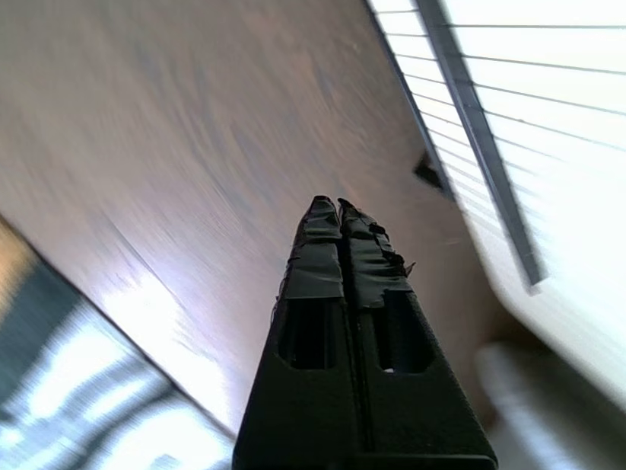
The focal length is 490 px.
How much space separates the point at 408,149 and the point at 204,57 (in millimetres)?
274

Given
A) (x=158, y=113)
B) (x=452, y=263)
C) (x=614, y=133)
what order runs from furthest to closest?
(x=452, y=263)
(x=158, y=113)
(x=614, y=133)

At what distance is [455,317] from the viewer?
2.492 feet

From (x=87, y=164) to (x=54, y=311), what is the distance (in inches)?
7.41

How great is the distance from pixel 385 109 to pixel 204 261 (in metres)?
0.292

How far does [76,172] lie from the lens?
0.531 meters

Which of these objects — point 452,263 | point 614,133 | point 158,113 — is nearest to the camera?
point 614,133

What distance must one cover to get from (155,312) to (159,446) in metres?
0.219

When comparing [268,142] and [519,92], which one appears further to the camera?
[268,142]

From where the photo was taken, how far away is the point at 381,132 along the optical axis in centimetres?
61.5

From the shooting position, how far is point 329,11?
21.52 inches

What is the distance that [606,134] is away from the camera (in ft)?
0.822

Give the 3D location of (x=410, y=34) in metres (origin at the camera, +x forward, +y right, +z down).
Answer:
(0.410, 0.080, -0.165)

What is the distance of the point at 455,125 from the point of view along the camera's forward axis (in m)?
0.437

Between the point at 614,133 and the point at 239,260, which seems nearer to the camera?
the point at 614,133

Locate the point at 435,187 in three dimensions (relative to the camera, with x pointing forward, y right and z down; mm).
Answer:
(624, 153, -59)

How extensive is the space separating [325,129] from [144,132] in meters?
0.210

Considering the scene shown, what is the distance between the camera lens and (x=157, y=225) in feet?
1.897

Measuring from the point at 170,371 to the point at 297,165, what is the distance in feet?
1.064

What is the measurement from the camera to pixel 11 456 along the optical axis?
629 millimetres

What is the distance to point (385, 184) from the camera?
64.2 cm

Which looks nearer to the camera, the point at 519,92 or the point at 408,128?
the point at 519,92

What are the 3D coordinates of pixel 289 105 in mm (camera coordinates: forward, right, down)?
(572, -28, -150)
